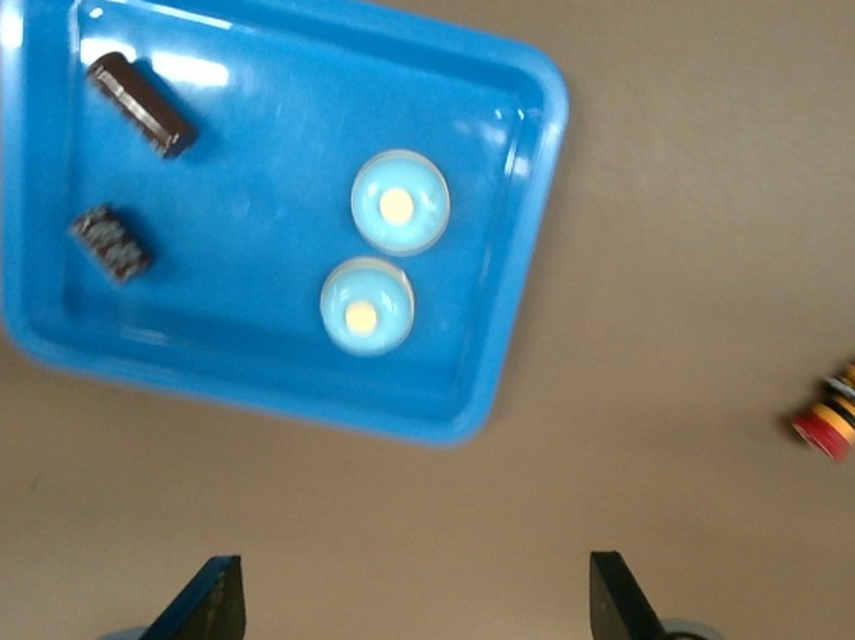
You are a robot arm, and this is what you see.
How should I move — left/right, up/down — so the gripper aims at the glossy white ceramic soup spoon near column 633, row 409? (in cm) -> glossy white ceramic soup spoon not found
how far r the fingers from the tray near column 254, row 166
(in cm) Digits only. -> 31.2
